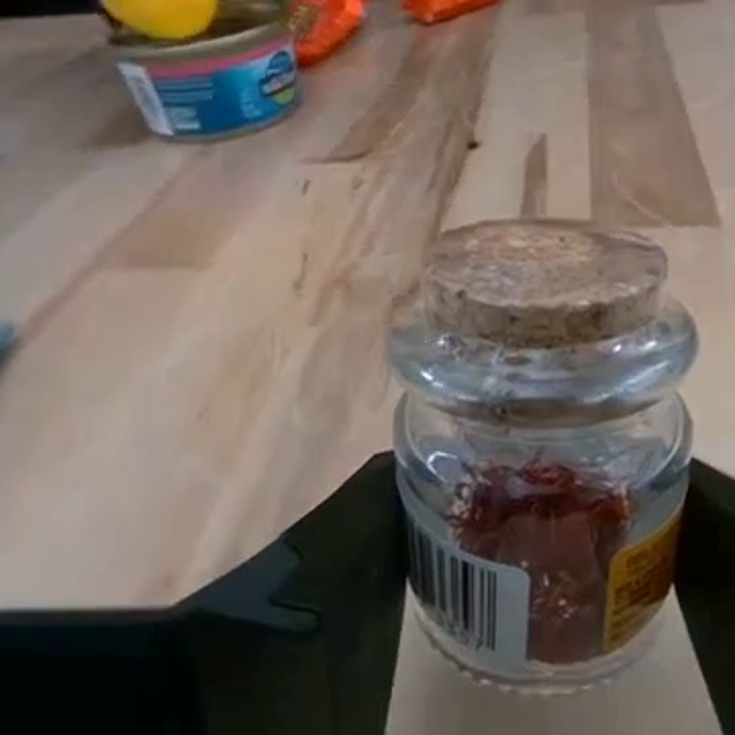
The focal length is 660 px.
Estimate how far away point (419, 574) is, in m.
0.089
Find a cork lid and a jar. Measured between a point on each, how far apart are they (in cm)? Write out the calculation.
Cork lid: pixel (542, 282), depth ≈ 7.8 cm
Jar: pixel (542, 339), depth ≈ 7.4 cm
Offset across the image ≈ 0.7 cm
Depth offset = 7.8 − 7.4 = 0.4 cm
Total distance = √(offset across the image² + depth offset²) = √(0.7² + 0.4²) = 0.8 cm
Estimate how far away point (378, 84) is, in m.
0.371
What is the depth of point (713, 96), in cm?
32.3
